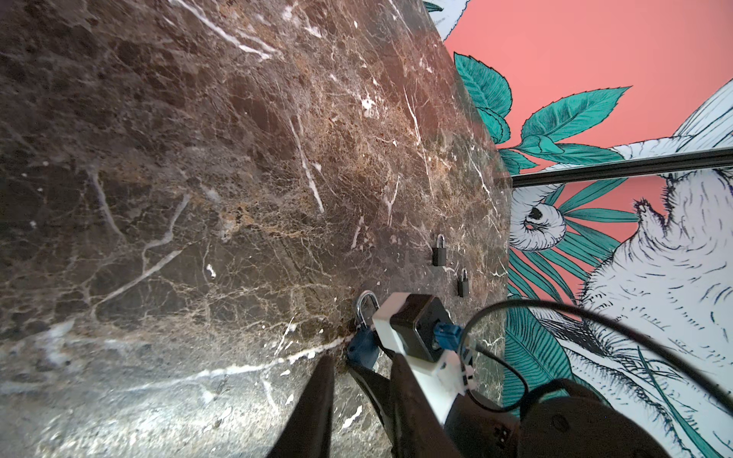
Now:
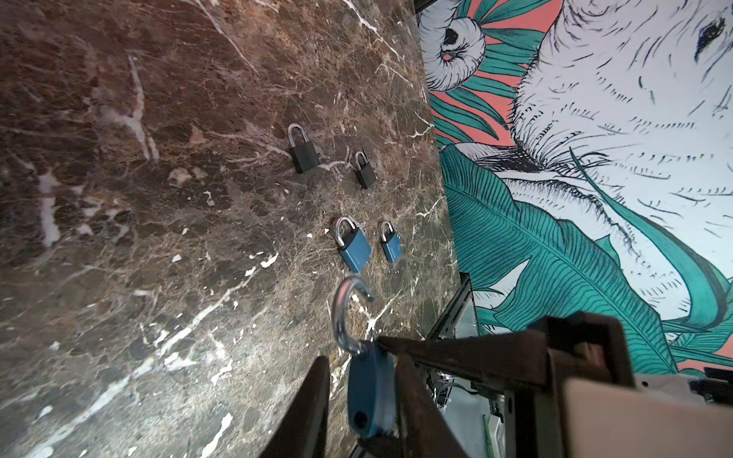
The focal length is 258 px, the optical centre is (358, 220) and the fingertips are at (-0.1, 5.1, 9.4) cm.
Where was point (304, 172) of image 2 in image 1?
[436, 266]
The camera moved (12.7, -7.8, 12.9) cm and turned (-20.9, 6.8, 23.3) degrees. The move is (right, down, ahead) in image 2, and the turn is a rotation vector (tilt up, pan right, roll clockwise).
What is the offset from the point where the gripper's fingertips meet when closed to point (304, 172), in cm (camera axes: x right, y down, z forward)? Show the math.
Same point in image 1: (436, 266)
Lens distortion: small
With the camera's turn undone = (436, 266) rotated by (20.9, -6.8, -23.3) degrees = (398, 145)
Disparity in x = 398 − 304 = 94 px
Pixels from centre = 398 − 358 = 40 px
Depth = (focal length × move right − pixels from centre × move ahead) ÷ disparity = (258 × 12.7 − 40 × 12.9) ÷ 94 = (3276.6 − 516) ÷ 94 = 2760.6 ÷ 94 = 29.4 cm
Right of the camera ≈ -6.2 cm
Down from the camera ≈ -5.1 cm
Offset = (right, down, depth) − fingertips = (-6.2, -5.1, 29.4) − (-0.1, 5.1, 9.4) = (-6.1, -10.2, 20.0) cm
Between the fingers? no
